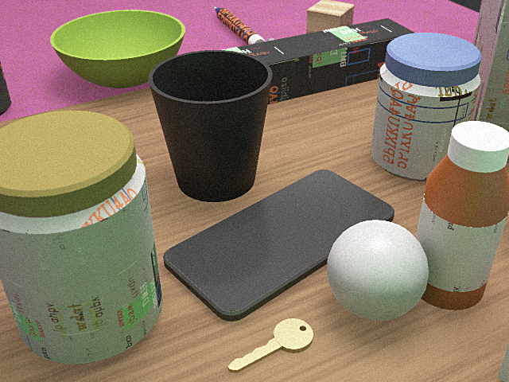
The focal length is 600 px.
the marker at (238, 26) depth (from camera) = 69.2 cm.
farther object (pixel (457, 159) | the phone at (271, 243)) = The phone at (271, 243).
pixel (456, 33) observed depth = 70.8 cm.
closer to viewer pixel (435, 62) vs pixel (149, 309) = Pixel (149, 309).
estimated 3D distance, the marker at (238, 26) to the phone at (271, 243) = 37.3 cm.
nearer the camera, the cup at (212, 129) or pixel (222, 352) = Pixel (222, 352).
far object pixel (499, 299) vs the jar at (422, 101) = The jar at (422, 101).
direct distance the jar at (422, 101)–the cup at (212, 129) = 14.7 cm.
